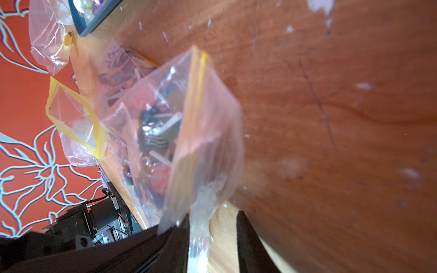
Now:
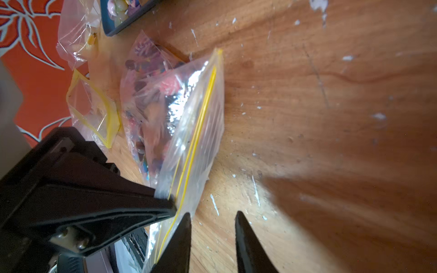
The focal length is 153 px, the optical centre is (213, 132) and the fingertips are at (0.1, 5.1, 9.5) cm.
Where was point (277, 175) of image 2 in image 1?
[272, 216]
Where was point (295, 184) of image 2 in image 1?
[294, 231]
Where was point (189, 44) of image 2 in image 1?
[162, 50]
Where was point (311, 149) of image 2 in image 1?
[314, 196]
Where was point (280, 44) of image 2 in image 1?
[269, 57]
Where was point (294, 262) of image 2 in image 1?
out of view
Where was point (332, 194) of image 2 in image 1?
[341, 253]
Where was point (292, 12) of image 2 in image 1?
[282, 14]
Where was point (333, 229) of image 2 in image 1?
out of view
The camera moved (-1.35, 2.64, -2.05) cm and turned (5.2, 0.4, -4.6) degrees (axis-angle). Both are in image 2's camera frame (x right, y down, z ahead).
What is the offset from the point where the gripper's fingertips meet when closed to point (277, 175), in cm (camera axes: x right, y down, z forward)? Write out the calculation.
Same point in image 1: (272, 216)
Lens distortion: small
With the camera's turn undone = (272, 216) rotated by (-5.2, -0.4, 4.6) degrees = (266, 240)
Disparity in y = 240 - 175 = 65 px
Pixels from centre = 240 - 132 = 108 px
Depth = (focal length * move down - pixels from centre * move ahead) / disparity = (153 * 2.64 - 108 * (-2.05)) / 65 = (403.92 - (-221.4)) / 65 = 625.32 / 65 = 9.6 cm
Right of the camera: about 4.0 cm
Down from the camera: about 2.5 cm
From the fingertips = (right, down, depth) - fingertips = (4.0, 2.5, 9.6) - (0.1, 5.1, 9.5) = (3.9, -2.6, 0.1) cm
Would closing now pinch that exact spot? no
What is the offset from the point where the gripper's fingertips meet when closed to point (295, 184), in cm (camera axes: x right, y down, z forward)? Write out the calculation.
Same point in image 1: (294, 231)
Lens distortion: small
With the camera's turn undone = (294, 231) rotated by (-5.2, -0.4, 4.6) degrees = (289, 258)
Disparity in y = 258 - 184 = 74 px
Pixels from centre = 258 - 132 = 126 px
Depth = (focal length * move down - pixels from centre * move ahead) / disparity = (153 * 2.64 - 126 * (-2.05)) / 74 = (403.92 - (-258.3)) / 74 = 662.22 / 74 = 8.9 cm
Right of the camera: about 4.8 cm
Down from the camera: about 2.8 cm
From the fingertips = (right, down, depth) - fingertips = (4.8, 2.8, 8.9) - (0.1, 5.1, 9.5) = (4.7, -2.3, -0.6) cm
Would closing now pinch that exact spot? no
